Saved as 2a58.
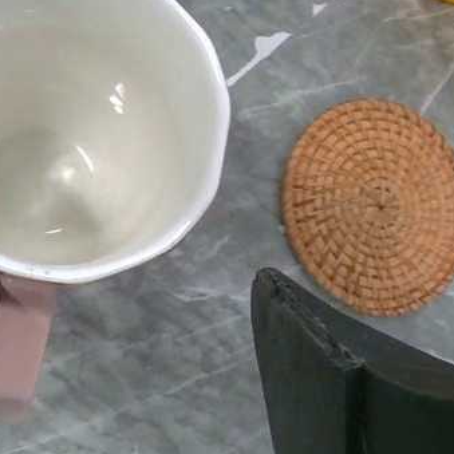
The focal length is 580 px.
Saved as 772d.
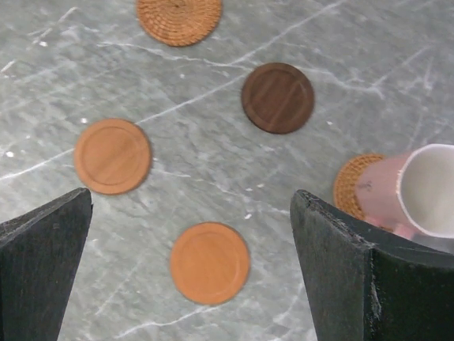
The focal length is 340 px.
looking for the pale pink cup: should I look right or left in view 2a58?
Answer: left
